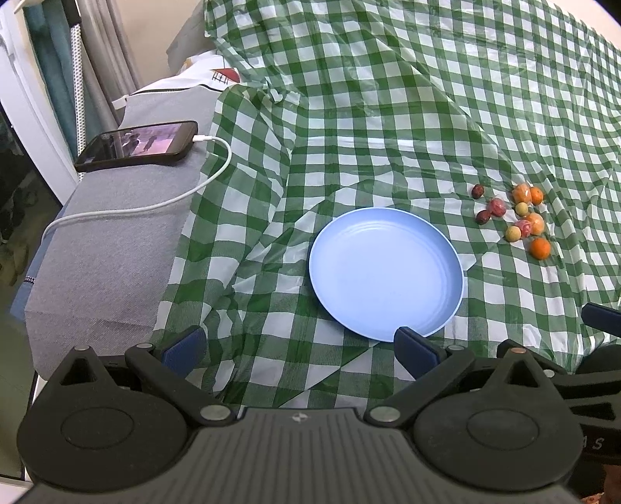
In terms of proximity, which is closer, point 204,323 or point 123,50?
point 204,323

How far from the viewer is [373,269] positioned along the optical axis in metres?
0.36

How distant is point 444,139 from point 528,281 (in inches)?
12.79

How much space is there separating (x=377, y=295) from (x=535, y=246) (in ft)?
0.95

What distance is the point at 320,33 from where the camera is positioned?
0.46 m

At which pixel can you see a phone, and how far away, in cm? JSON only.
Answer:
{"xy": [138, 145], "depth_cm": 28.2}

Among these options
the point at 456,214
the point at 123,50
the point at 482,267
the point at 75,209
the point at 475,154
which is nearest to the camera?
the point at 75,209

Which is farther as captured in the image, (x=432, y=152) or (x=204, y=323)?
(x=432, y=152)

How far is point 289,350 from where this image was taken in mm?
301

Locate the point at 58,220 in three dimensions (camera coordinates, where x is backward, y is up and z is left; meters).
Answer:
(-0.213, 0.038, 0.245)

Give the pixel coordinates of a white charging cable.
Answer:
(155, 205)

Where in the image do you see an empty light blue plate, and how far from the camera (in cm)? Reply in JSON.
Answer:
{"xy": [384, 271], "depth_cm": 35.8}

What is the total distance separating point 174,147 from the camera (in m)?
0.28

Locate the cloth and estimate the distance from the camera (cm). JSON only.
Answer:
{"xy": [388, 116], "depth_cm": 52.5}

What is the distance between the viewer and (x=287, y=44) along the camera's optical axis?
485 millimetres

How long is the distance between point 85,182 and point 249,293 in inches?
9.77

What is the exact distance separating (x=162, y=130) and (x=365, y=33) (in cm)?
44.8

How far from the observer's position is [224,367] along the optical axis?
27.0cm

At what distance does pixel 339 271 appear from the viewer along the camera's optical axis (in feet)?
1.18

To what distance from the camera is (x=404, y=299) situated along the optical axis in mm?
334

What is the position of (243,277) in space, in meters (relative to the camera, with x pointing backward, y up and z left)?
(-0.357, -0.023, 0.072)
